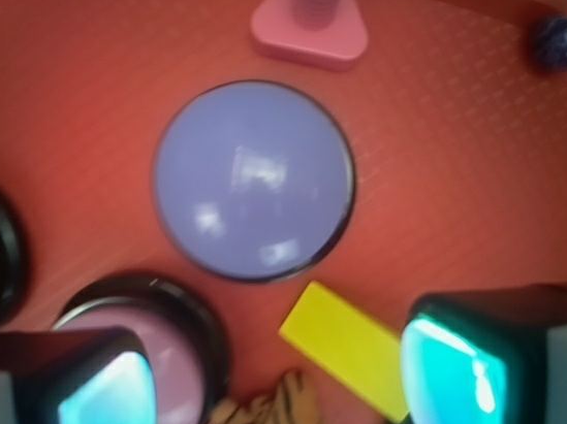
(1) How far is the surface at (487, 177) from where the picture was taken? Report lengths in m.
Solution: approximately 0.169m
(2) Range to the purple button at (255, 181)? Report lengths in m.
Solution: approximately 0.132m
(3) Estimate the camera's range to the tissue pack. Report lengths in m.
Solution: no tissue pack in this image
(4) How far is the yellow block from me, looking through this camera? Report lengths in m.
Solution: approximately 0.151m
(5) The surface at (332, 307) is how far from the camera? Report lengths in m.
Solution: approximately 0.155m
